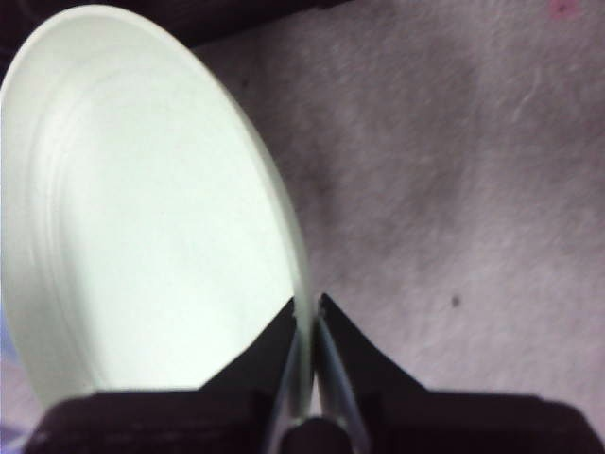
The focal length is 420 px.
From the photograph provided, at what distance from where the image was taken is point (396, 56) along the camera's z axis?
0.21 metres

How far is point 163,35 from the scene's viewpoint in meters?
0.16

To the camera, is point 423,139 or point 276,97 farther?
point 276,97

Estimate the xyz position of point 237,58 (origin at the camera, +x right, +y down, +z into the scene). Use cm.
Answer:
(-4.4, -10.1, 25.8)

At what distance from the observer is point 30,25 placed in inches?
10.32

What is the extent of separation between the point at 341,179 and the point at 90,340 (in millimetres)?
161

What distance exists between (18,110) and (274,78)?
0.13 m

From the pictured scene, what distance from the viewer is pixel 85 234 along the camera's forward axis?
221 mm

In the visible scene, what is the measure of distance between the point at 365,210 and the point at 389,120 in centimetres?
4.8

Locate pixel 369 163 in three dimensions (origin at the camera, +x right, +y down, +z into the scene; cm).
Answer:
(3.1, -3.3, 22.4)

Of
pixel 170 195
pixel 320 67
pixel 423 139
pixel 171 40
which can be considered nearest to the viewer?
pixel 171 40

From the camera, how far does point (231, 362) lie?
8.9 cm

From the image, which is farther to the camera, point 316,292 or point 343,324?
point 316,292

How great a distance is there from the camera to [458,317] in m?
0.21

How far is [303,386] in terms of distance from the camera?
0.374 ft

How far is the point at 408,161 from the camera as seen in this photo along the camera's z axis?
0.703 ft

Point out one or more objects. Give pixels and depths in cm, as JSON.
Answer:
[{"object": "pale plate", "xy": [143, 217], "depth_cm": 19.6}]

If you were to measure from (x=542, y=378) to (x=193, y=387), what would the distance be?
157mm
